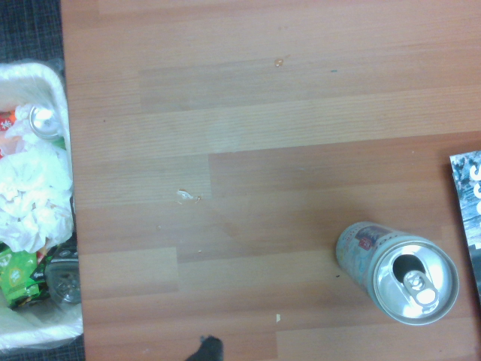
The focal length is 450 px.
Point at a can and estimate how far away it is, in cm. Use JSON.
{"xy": [398, 273], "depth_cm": 28.9}
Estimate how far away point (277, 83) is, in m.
0.437
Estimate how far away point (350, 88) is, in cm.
43.6
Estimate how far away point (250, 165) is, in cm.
43.5
